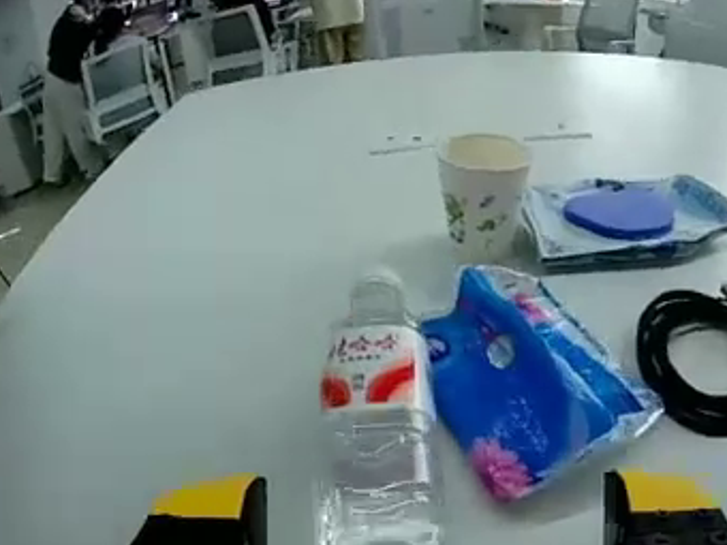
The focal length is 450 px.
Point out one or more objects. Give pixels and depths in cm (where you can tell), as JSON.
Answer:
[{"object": "white desk", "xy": [165, 285], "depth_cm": 37.4}, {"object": "water bottle", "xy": [377, 432]}, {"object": "coiled black cable", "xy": [704, 357]}, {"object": "paper cup", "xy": [484, 191], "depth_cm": 29.4}, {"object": "blue-disc pouch", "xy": [631, 216], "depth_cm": 33.4}, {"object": "blue tissue pack", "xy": [533, 381], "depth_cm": 21.9}]

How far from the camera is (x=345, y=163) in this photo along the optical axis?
0.518 meters

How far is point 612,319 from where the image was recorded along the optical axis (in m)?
0.269

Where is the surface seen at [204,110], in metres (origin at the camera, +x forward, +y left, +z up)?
(0.869, 0.344, 0.337)

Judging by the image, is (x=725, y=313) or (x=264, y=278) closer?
(x=725, y=313)

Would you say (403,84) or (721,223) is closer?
(721,223)

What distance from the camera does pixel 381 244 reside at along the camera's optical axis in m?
0.375

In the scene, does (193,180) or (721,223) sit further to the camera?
(193,180)

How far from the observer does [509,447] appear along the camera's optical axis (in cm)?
19.8

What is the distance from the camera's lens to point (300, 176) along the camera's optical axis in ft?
1.663

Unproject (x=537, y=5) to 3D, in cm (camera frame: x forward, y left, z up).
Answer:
(287.2, -126.7, 209.9)

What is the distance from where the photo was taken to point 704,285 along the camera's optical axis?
276 millimetres

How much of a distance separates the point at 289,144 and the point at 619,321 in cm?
47.9

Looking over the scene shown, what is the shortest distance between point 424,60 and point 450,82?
9.21 inches

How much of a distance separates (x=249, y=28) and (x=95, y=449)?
2.694m

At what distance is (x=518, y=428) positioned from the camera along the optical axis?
0.207 meters

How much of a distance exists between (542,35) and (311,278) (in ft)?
11.662

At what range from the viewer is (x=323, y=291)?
33.6 centimetres
